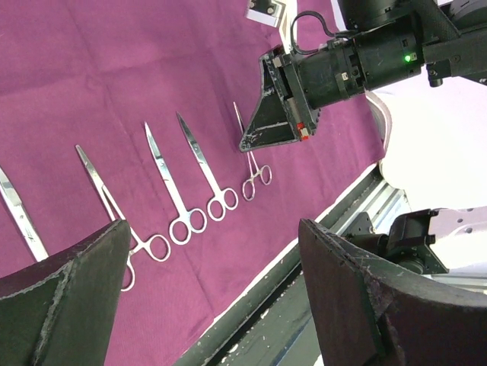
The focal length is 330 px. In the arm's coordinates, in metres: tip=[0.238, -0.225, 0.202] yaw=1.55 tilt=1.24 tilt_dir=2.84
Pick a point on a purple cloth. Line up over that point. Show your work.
Purple cloth: at (25, 79)
Where the gripper would land: (82, 248)
Error right in the image ~ -0.066 m
Error up in the image ~ 0.139 m
Image right, in the arm's axes = (cos(yaw), sin(yaw)) = (cos(1.55), sin(1.55)) = (0.021, 1.000)
Image up, in the arm's axes = (-sin(yaw), cos(yaw)) = (-1.000, 0.021)
Move = error right * image right + error up * image up = -0.066 * (0.021, 1.000) + 0.139 * (-1.000, 0.021) = (-0.140, -0.063) m
New position = tip + move = (0.238, -0.225) + (-0.140, -0.063) = (0.098, -0.288) m
Distance to move = sqrt((-0.140)**2 + (-0.063)**2) = 0.154 m
Already lined up (within 0.02 m)? 0.154 >= 0.02, so no
